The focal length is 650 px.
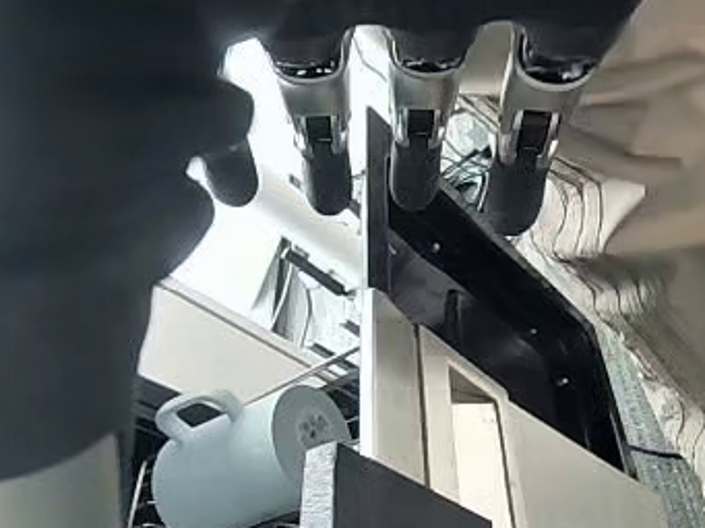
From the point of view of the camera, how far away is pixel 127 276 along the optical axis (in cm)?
5.8

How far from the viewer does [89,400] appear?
0.060m

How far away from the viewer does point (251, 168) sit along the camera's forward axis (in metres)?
0.177

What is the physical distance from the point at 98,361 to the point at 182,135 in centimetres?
2.2

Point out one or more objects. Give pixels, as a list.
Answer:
- white mug (240, 454)

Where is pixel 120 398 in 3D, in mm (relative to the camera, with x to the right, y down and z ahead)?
(-23, 13, 63)

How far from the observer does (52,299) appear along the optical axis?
0.053m

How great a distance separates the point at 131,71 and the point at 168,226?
0.015m

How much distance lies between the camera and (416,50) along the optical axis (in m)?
0.139

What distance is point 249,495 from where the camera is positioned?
0.403m

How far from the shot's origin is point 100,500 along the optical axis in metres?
0.066

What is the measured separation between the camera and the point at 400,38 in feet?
0.444

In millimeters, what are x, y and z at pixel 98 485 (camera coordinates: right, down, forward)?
(-25, 22, 64)
